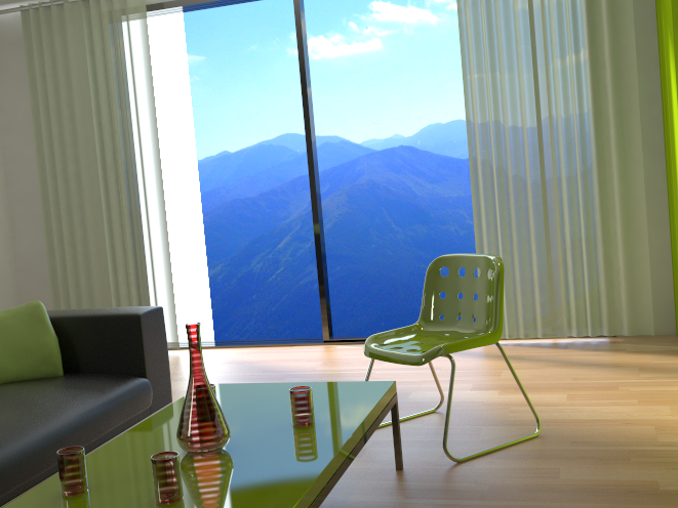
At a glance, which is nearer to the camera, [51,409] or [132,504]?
[132,504]

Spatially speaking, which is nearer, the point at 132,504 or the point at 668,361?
the point at 132,504

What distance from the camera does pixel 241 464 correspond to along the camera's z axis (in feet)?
8.67

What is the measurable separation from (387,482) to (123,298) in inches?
140

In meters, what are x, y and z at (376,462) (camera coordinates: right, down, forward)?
(0.15, 0.83, 3.67)

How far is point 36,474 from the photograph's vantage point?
10.3 ft

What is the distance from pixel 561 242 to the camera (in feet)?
18.8

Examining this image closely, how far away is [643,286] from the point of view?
560 cm

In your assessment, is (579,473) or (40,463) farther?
(579,473)

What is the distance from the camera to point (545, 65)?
220 inches

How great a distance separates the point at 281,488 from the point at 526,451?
1.56m

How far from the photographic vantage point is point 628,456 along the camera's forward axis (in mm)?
3532

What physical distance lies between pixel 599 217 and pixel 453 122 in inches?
260

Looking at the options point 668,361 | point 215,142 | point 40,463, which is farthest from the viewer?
point 215,142

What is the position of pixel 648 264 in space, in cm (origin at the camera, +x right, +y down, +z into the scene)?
(184, 6, 556)

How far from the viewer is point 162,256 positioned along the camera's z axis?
6.39 meters

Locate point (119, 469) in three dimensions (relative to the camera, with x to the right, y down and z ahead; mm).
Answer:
(-652, 641, 2674)

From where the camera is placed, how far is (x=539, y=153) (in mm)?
5676

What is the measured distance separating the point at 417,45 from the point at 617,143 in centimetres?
687

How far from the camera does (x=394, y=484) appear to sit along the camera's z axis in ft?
11.1

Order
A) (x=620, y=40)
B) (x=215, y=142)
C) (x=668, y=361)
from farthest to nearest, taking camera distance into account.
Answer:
(x=215, y=142)
(x=620, y=40)
(x=668, y=361)

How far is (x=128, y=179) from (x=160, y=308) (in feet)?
7.94

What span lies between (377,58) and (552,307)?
7088 millimetres
